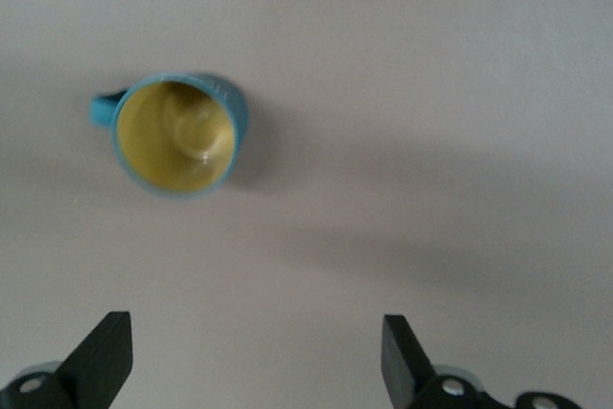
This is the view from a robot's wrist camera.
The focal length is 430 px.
Q1. Does the hand's line of travel pass the cup @ (177, 123) at a distance of 50 mm or less? True or false?
A1. false

Q2. Measured only along the gripper's pointing direction, how far away from the fingertips is the cup @ (177, 123)?
A2. approximately 222 mm

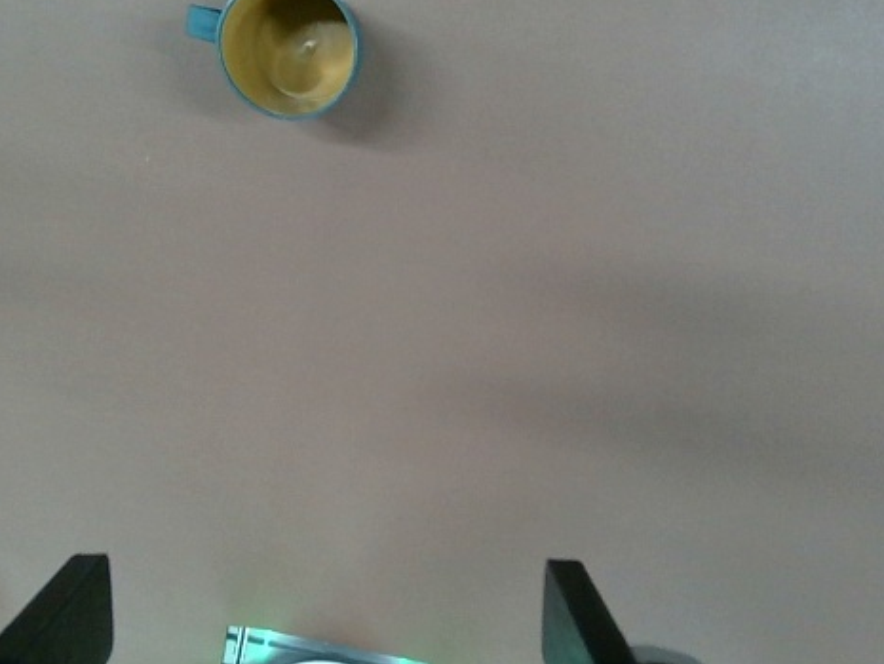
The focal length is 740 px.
Q3. Measured only along the gripper's pointing direction, how far away from the fingertips is the cup @ (288, 37)?
A3. approximately 378 mm

